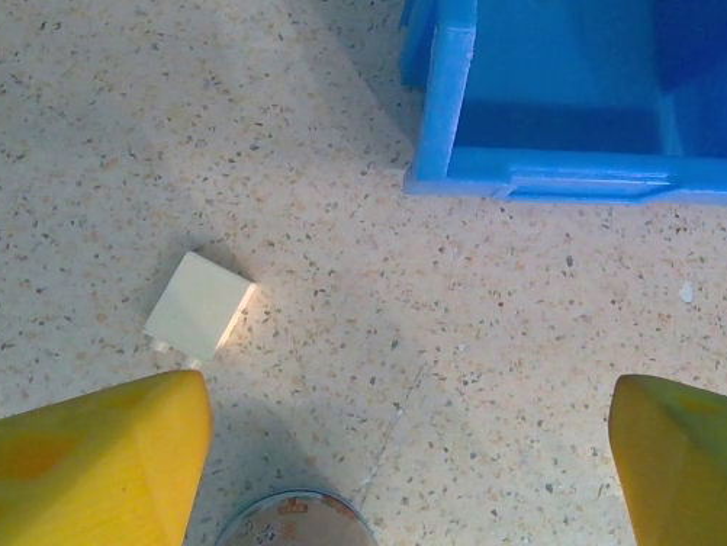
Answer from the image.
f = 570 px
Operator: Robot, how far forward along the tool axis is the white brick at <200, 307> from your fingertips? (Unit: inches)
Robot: Approx. 5 inches.
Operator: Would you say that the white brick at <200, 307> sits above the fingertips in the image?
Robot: Yes.
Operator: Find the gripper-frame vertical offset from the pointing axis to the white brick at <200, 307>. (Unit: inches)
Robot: 3 inches down.
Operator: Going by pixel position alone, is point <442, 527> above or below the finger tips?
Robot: Below.
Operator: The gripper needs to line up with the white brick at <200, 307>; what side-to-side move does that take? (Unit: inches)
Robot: 3 inches left.
